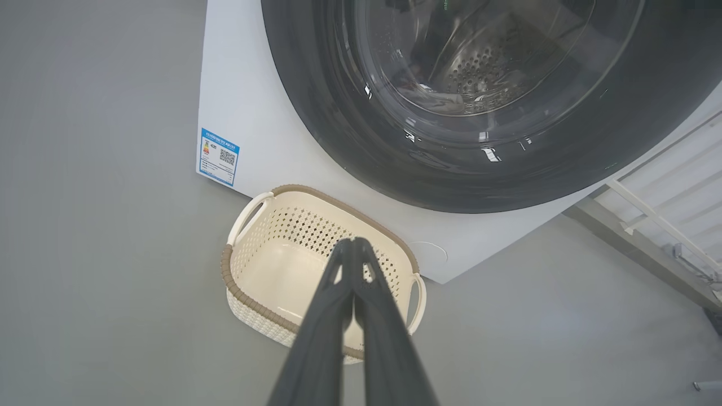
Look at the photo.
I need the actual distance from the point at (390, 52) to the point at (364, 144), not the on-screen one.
About 4.7 in.
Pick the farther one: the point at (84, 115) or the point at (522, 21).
The point at (84, 115).
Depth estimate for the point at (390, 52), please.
About 13.5 in.
